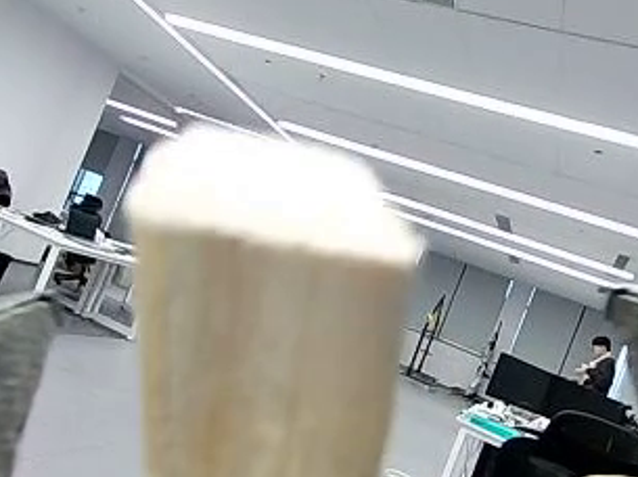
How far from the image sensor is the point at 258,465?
78mm

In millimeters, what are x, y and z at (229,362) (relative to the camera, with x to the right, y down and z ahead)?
(-11, 15, 76)

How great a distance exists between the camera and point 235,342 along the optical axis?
0.248ft

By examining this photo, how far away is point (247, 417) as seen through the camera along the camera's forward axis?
7.7cm

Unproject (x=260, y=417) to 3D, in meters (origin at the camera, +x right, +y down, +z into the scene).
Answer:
(-0.007, 0.022, 0.077)

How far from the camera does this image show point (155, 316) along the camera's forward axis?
77 mm

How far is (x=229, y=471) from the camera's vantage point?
3.09 inches

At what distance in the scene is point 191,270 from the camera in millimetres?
74

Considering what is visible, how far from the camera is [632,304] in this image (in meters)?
0.09

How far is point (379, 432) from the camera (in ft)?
0.26

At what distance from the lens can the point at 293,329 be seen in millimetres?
75
